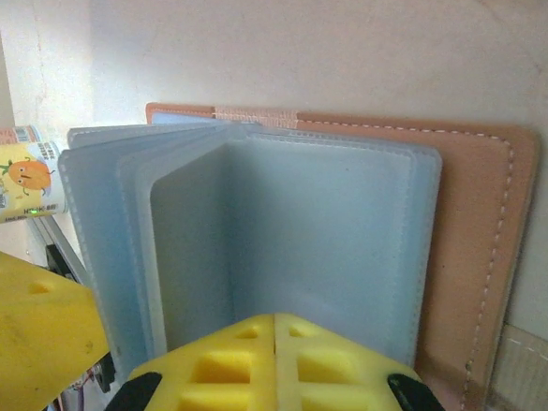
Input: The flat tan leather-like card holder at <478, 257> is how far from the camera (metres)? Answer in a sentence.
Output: From the viewpoint of this photo, the flat tan leather-like card holder at <478, 257> is 0.078 m away.
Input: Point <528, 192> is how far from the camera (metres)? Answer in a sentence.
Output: From the viewpoint of this photo, point <528, 192> is 0.070 m away.
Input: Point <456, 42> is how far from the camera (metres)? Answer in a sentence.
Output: From the viewpoint of this photo, point <456, 42> is 0.074 m away.
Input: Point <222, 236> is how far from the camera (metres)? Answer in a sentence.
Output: From the viewpoint of this photo, point <222, 236> is 0.123 m away.
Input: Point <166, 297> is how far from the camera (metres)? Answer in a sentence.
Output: From the viewpoint of this photo, point <166, 297> is 0.098 m away.
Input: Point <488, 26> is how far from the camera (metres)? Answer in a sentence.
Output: From the viewpoint of this photo, point <488, 26> is 0.070 m away.
